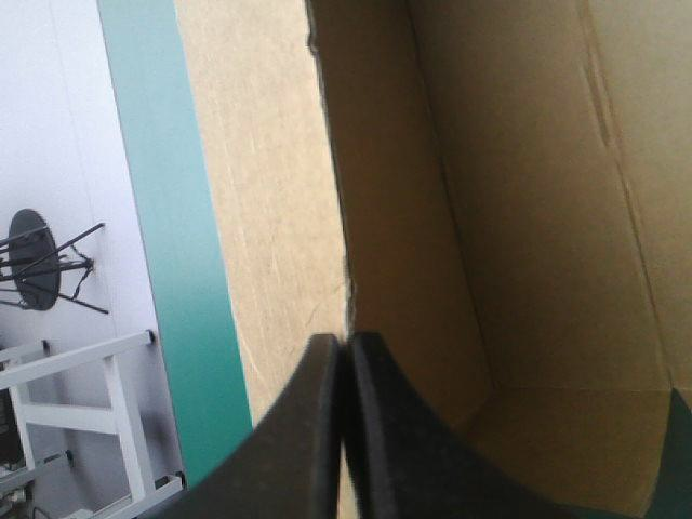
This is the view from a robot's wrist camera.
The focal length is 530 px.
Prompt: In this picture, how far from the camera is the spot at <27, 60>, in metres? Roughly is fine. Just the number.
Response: 2.44

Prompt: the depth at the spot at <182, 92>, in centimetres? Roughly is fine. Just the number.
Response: 49

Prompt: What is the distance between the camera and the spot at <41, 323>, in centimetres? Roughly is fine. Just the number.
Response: 268

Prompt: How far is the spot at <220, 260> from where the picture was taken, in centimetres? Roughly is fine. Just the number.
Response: 49

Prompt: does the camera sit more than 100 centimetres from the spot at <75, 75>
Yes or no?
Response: yes

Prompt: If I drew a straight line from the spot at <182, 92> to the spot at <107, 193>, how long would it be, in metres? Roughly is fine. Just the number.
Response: 1.86

